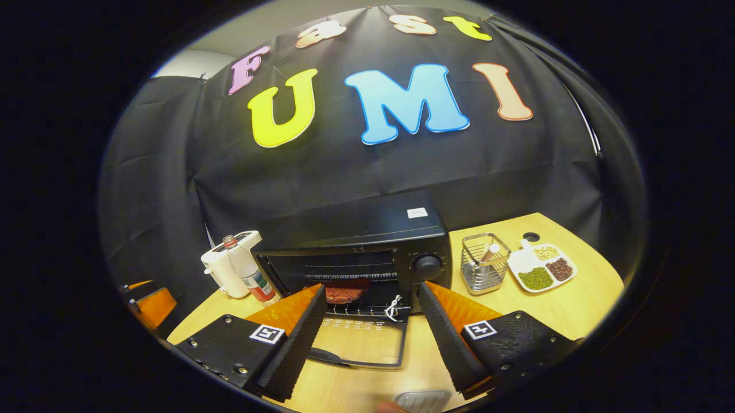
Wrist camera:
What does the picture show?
A fisheye view of a two-jawed gripper in front of an open black toaster oven on a wooden table.
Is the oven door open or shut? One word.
Open
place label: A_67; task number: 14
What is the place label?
A_67
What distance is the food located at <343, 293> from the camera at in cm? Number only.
28.9
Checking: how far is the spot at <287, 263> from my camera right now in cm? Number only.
32.6
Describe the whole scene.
A gripper with orange and black jaws faces a black toaster oven on a light wooden table, with a white appliance and a bottle to the left and a wire basket and a divided white tray to the right. Behind the table hangs a black cloth with colourful letters on it.
